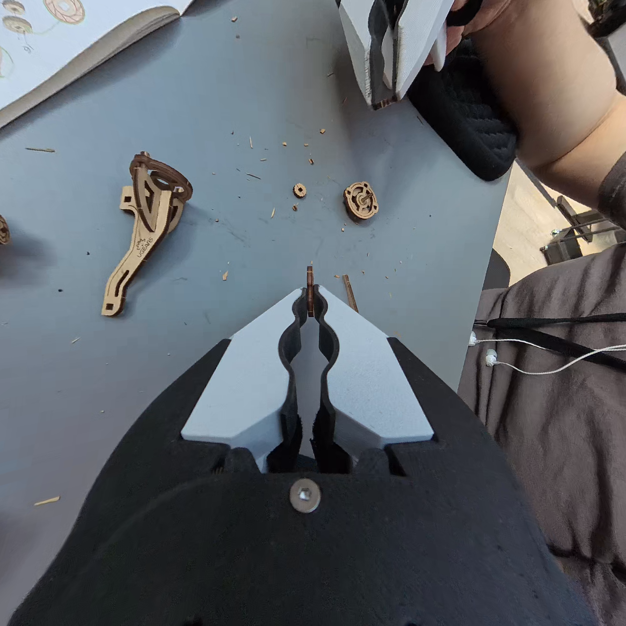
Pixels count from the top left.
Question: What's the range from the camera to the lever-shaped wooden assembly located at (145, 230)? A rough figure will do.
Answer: 13 centimeters

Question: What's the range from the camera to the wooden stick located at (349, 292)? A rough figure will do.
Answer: 20 centimeters

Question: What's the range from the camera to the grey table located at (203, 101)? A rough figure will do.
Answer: 16 centimeters

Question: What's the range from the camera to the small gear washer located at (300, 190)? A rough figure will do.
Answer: 19 centimeters

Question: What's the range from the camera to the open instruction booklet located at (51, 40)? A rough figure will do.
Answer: 12 centimeters

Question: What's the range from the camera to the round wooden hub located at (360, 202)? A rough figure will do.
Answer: 20 centimeters

